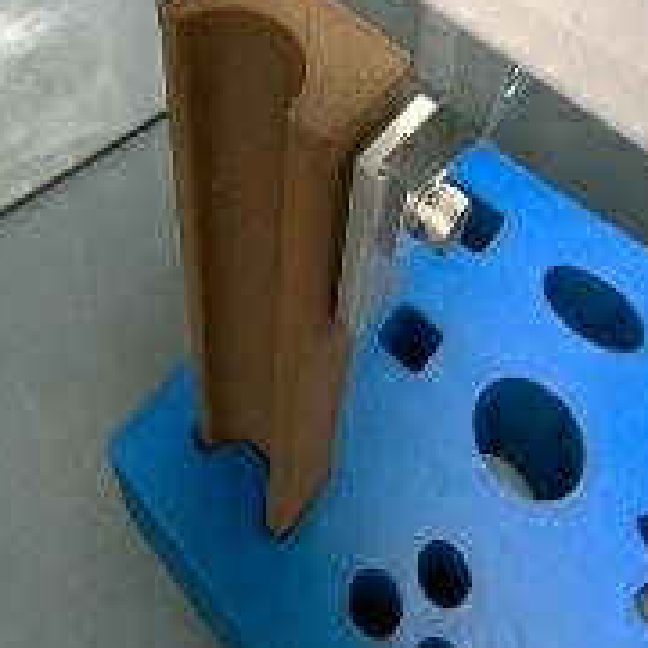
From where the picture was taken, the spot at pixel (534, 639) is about 195 mm away.
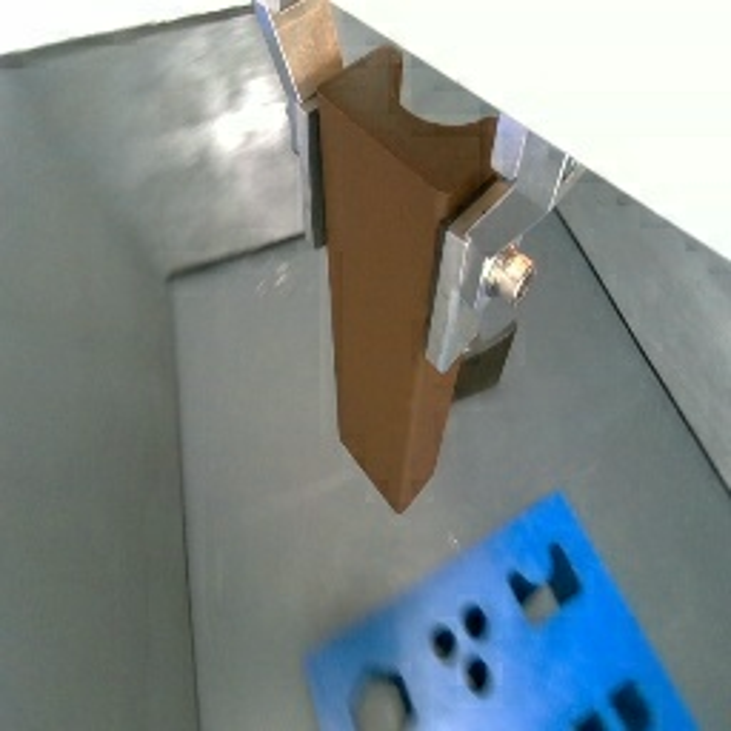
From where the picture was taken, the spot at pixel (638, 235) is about 510 mm away.
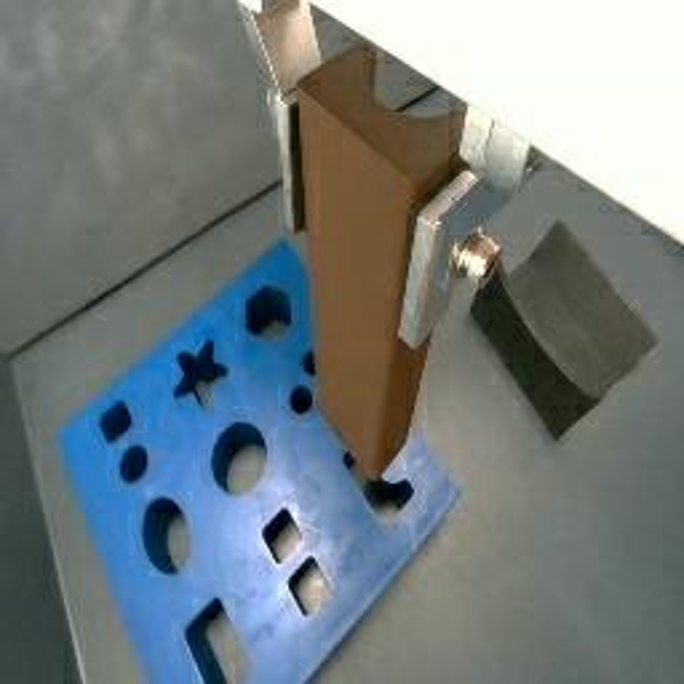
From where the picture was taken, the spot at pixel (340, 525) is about 305 mm away.
